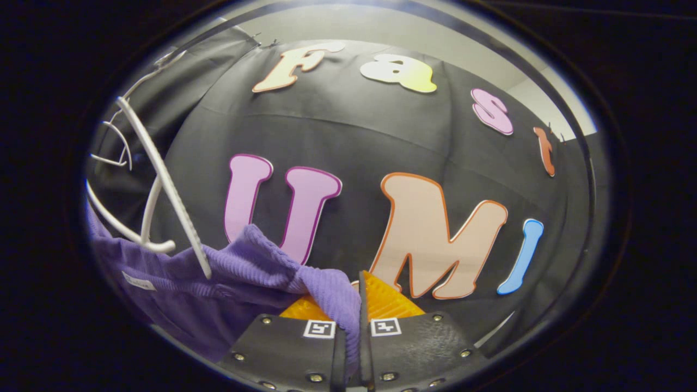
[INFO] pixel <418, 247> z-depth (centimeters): 31.0
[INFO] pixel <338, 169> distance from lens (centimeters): 35.1
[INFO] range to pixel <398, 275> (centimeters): 31.4
